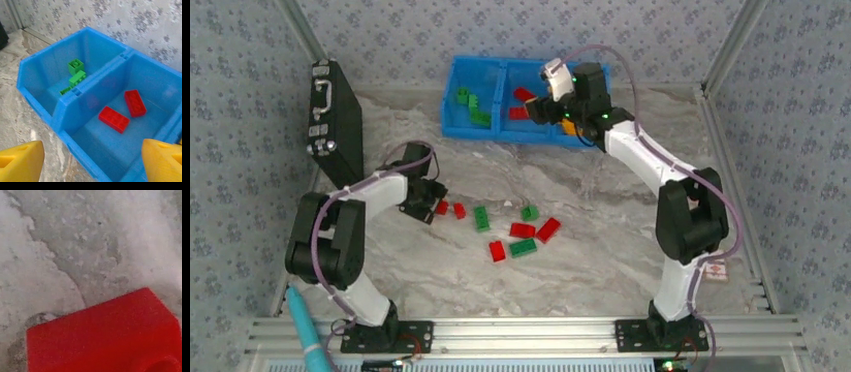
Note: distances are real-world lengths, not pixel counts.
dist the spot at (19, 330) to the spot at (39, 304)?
0.8 centimeters.
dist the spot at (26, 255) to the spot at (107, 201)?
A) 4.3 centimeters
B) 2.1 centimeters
B
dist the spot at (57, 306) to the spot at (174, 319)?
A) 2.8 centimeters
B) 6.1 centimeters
A
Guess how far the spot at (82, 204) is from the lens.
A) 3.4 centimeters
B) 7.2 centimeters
B
